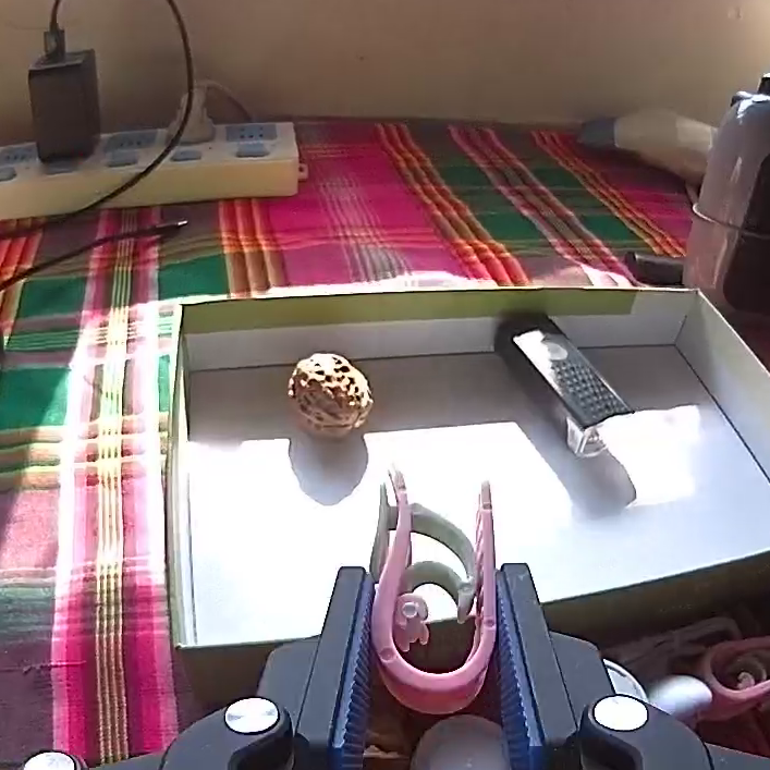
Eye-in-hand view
If rows were numbered upward starting from the bottom edge, which of the pink clip or the walnut would be in a lower-numbered row?
A. the walnut B. the pink clip
=> B
Using a camera frame where z increases straight out from the lens, is the z value of the pink clip smaller than that of the walnut?
A. yes B. no
=> A
